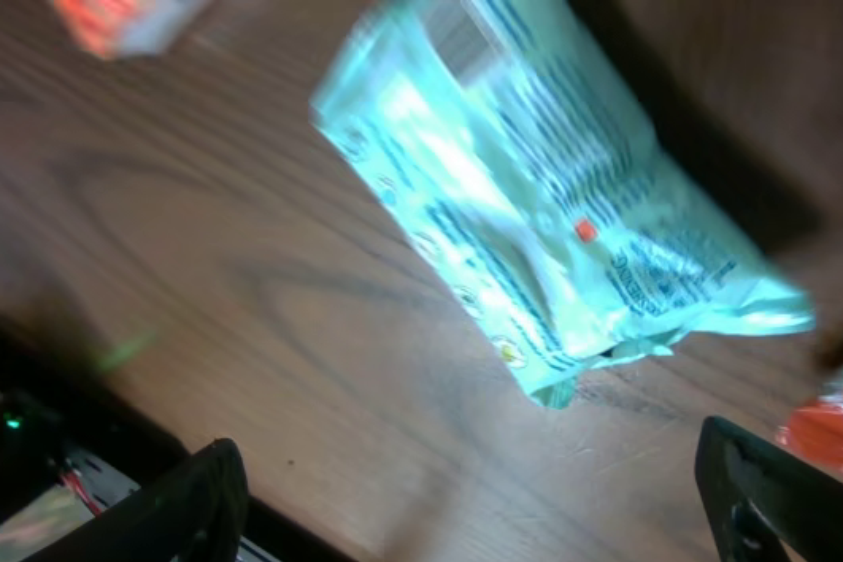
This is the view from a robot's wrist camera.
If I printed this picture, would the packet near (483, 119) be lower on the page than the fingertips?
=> no
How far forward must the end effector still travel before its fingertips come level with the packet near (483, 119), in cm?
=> 5.2 cm
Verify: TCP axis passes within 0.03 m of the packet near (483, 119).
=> no
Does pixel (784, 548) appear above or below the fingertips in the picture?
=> below
